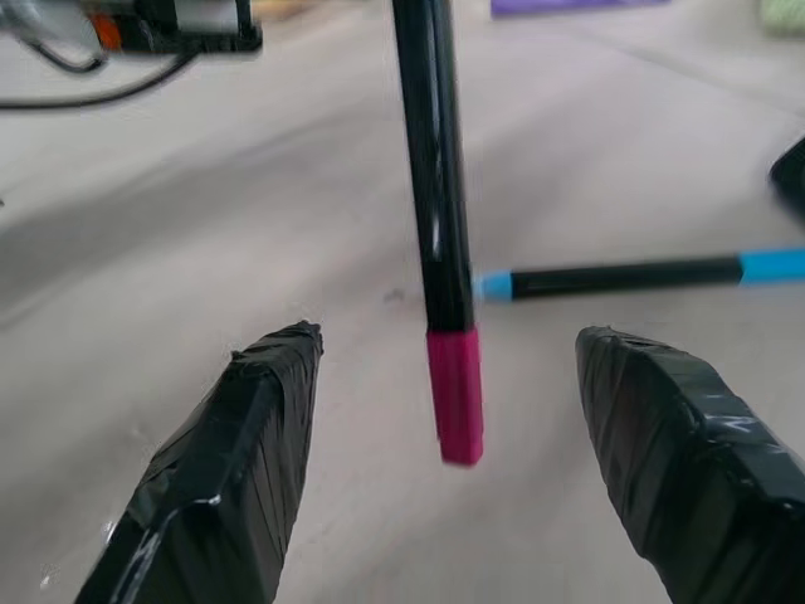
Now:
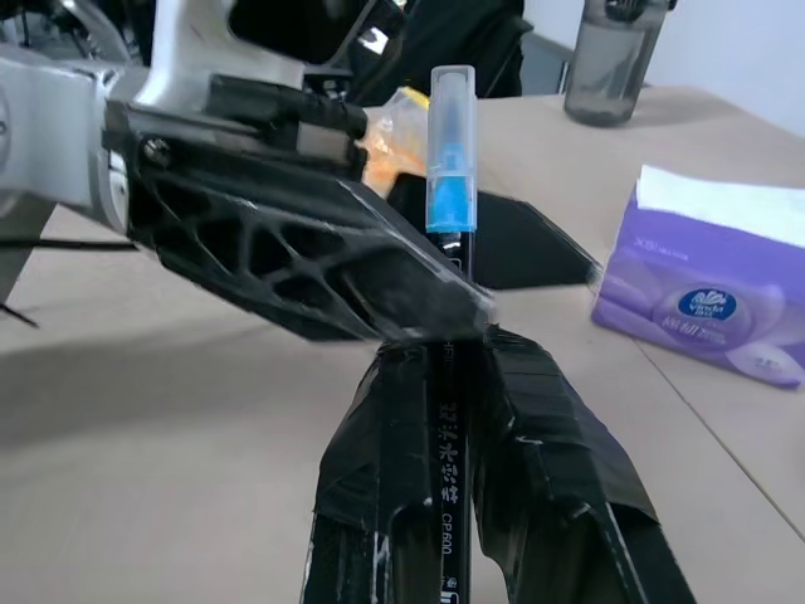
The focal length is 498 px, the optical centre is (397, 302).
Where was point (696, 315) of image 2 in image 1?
out of view
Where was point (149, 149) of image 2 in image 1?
out of view
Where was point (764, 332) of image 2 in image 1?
out of view
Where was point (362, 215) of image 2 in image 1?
moved
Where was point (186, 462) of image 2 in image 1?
[178, 217]
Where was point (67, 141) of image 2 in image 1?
out of view
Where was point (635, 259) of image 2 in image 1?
out of view
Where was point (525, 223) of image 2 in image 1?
out of view
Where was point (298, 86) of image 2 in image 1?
out of view
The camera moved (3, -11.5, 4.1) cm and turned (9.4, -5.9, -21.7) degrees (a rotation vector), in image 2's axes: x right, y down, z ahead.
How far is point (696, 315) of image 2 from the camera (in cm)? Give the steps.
Match in image 1: out of view, so can't triangulate
Depth by eye ≈ 26.7 cm
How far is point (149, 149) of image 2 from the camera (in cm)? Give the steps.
Match in image 1: out of view, so can't triangulate
Depth by eye ≈ 10.5 cm
